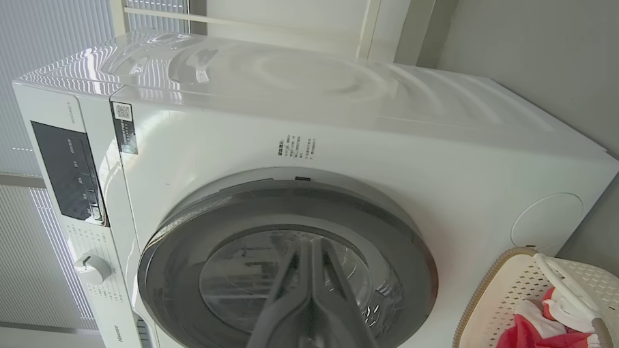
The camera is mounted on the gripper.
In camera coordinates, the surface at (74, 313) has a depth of 201.1 cm.
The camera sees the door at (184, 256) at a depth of 46.6 cm.
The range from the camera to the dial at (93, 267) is 52.5 cm.
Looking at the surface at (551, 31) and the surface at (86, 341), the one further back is the surface at (86, 341).
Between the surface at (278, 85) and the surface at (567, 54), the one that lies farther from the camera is the surface at (567, 54).
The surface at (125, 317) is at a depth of 60.2 cm.
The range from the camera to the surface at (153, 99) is 40.0 cm.
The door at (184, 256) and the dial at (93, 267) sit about 18.7 cm from each other.
